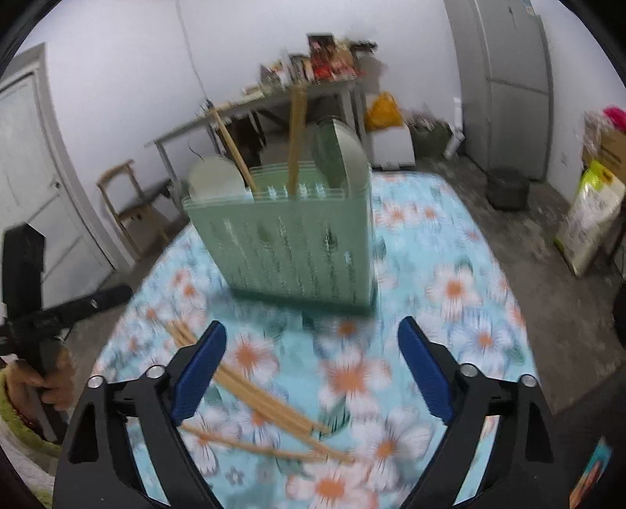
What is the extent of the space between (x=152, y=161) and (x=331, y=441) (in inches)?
85.85

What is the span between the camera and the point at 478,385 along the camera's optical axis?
5.8 centimetres

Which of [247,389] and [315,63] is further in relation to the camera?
[315,63]

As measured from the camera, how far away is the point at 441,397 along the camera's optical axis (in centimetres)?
6.5

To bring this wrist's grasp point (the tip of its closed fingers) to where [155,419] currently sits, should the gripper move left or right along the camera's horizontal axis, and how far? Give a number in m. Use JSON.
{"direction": "left", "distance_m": 0.048}

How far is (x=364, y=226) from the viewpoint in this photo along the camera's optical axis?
17.5 cm

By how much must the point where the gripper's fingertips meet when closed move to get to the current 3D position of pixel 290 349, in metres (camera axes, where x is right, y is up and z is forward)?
(-0.021, -0.054, 0.101)

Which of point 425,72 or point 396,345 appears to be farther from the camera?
point 425,72

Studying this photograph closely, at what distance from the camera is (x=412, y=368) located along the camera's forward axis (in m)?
0.09

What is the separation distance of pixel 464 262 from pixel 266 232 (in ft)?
0.77

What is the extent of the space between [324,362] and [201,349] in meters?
0.15

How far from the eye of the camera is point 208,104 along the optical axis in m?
1.43

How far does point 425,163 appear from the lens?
1677 mm

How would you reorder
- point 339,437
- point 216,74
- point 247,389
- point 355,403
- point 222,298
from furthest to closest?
point 216,74, point 222,298, point 247,389, point 355,403, point 339,437

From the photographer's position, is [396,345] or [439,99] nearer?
[396,345]

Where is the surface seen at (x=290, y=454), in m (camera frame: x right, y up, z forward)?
(-0.016, -0.162, 0.151)

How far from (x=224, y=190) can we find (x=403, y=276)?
0.760 ft

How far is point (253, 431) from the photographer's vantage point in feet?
0.56

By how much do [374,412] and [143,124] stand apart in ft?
7.46

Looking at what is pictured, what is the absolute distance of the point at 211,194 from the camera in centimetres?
25.0

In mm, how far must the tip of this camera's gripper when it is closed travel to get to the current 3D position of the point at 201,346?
61

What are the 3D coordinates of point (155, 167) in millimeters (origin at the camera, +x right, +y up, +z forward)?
(-1305, 775, 1622)

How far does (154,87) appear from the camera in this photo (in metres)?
1.40

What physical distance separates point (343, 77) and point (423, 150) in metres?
0.88

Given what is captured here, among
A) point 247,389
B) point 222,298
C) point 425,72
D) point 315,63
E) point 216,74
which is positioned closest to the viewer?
point 247,389

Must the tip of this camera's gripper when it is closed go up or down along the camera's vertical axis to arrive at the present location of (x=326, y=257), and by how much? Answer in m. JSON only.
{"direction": "up", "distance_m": 0.038}

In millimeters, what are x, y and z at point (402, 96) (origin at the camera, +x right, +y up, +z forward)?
(804, 1419, 1640)
